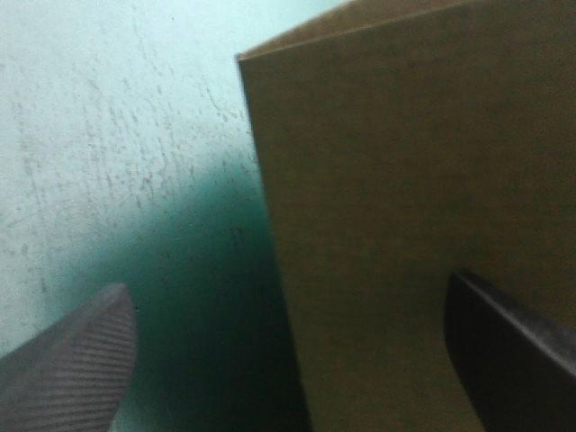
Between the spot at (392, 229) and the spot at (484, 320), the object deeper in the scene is the spot at (392, 229).
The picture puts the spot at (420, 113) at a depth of 4.4 in.
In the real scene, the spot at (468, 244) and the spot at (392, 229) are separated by 0.7 in, point to point.
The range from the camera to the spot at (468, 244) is 4.5 in.
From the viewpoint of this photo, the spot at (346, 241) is 5.0 in away.
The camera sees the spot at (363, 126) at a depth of 4.6 in.
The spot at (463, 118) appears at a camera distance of 4.2 in.
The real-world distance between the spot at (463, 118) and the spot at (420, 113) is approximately 0.4 in.
